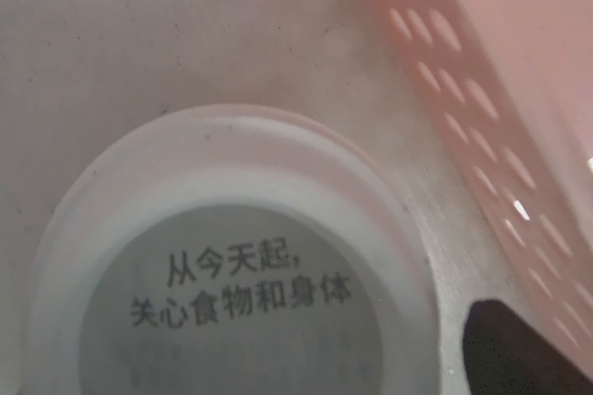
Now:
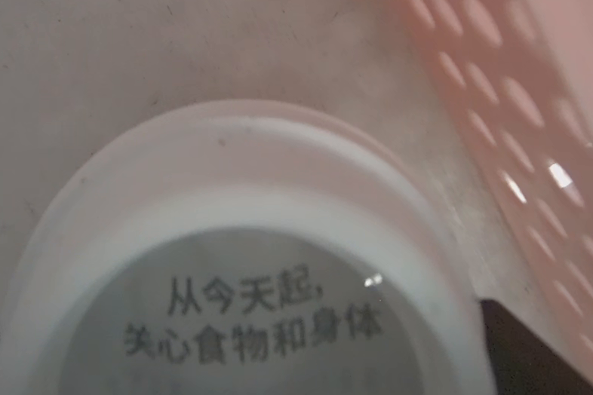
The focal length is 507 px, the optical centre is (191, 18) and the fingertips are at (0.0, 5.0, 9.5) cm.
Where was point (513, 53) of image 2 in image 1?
[470, 57]
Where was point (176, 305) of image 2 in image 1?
[174, 277]
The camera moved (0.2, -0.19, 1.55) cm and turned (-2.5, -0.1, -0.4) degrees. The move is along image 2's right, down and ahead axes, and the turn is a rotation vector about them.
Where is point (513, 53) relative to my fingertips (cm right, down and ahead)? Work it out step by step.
Match in image 1: (470, 57)
Lens distortion: small
Corrected for the turn = (470, 57) rotated by (2.5, 0.1, 0.4) degrees = (470, 37)
Disparity in x = 470 - 513 = -43 px
Pixels from centre = 470 - 191 = 279 px
Depth = (focal length * move right - pixels from centre * move ahead) / disparity = (507 * 0.2 - 279 * 1.55) / (-43) = (101.4 - 432.45) / (-43) = -331.05 / (-43) = 7.7 cm
Right of the camera = (x - centre x) * depth / focal length = (513 - 191) * 7.7 / 507 = 4.9 cm
Down from the camera = (y - centre y) * depth / focal length = (53 - 18) * 7.7 / 507 = 0.5 cm
From the fingertips = (right, down, depth) - fingertips = (4.9, 0.5, 7.7) - (0.0, 5.0, 9.5) = (4.9, -4.5, -1.8) cm
Is that point where the fingertips would close? no
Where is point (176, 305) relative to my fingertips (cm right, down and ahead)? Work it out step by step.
Match in image 1: (174, 277)
Lens distortion: small
Corrected for the turn = (174, 277) rotated by (2.5, 0.1, 0.4) degrees = (174, 250)
Disparity in y = 250 - 305 = -55 px
Pixels from centre = 250 - 18 = 232 px
Depth = (focal length * move down - pixels from centre * move ahead) / disparity = (507 * (-0.19) - 232 * 1.55) / (-55) = (-96.33 - 359.6) / (-55) = -455.93 / (-55) = 8.3 cm
Right of the camera ~ -0.3 cm
Down from the camera ~ 4.4 cm
From the fingertips = (right, down, depth) - fingertips = (-0.3, 4.4, 8.3) - (0.0, 5.0, 9.5) = (-0.3, -0.6, -1.2) cm
Is that point where the fingertips would close? maybe
